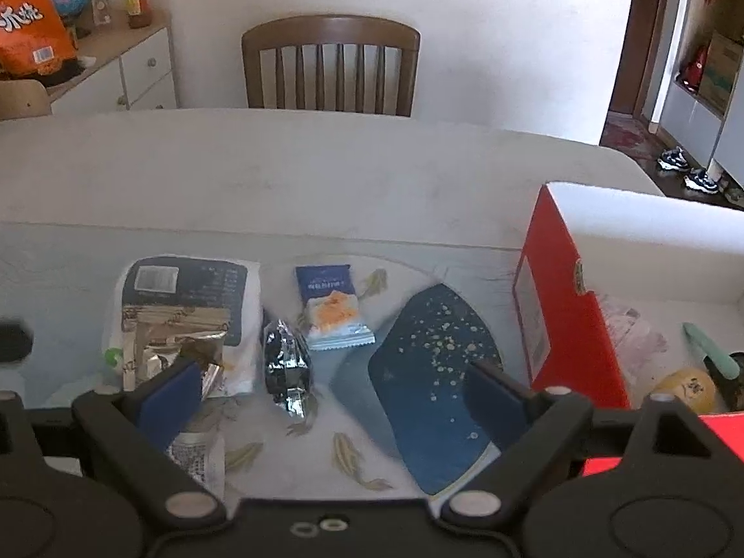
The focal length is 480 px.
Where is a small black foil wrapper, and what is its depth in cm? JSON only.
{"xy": [289, 362], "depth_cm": 29.9}
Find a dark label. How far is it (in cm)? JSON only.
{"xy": [184, 288], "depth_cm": 32.5}
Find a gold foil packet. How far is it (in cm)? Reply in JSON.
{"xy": [165, 343], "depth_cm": 28.3}
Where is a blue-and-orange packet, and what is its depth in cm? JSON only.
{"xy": [333, 307], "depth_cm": 36.8}
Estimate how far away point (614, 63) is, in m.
1.130
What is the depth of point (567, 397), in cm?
8.7
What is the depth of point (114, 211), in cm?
49.2
